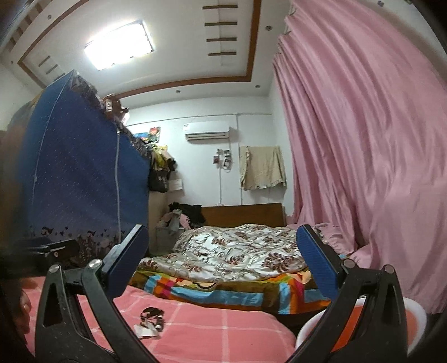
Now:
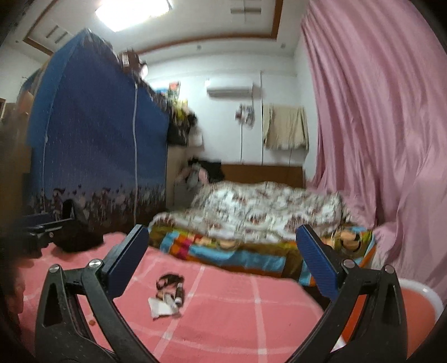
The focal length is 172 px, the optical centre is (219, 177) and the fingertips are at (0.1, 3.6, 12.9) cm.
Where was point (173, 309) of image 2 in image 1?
[154, 333]
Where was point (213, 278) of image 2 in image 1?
[188, 311]
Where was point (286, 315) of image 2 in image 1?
[249, 338]
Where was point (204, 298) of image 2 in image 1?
[180, 325]
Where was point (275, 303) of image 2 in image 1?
[241, 329]
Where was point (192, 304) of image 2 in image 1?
[170, 330]
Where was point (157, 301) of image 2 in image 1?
[141, 327]
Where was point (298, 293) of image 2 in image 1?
[264, 321]
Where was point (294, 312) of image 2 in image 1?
[257, 336]
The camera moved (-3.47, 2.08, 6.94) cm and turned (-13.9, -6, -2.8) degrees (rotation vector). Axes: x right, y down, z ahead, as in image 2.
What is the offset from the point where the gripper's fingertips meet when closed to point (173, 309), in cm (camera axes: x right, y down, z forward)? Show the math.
Match in image 1: (154, 333)
Lens distortion: too large to triangulate
Estimated depth ≈ 17.6 cm
Right of the camera ≈ -6.3 cm
Down from the camera ≈ 18.0 cm
Offset = (right, down, depth) − fingertips = (-6.3, 18.0, 17.6) − (0.1, 3.6, 12.9) = (-6.4, 14.4, 4.7) cm
Would the fingertips close on that exact spot? no
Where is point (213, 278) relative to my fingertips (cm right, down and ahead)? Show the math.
Match in image 1: (188, 311)
Lens distortion: too large to triangulate
Estimated depth ≈ 28.9 cm
Right of the camera ≈ -1.3 cm
Down from the camera ≈ 19.4 cm
Offset = (right, down, depth) − fingertips = (-1.3, 19.4, 28.9) − (0.1, 3.6, 12.9) = (-1.4, 15.8, 16.0) cm
Would the fingertips close on that exact spot? no
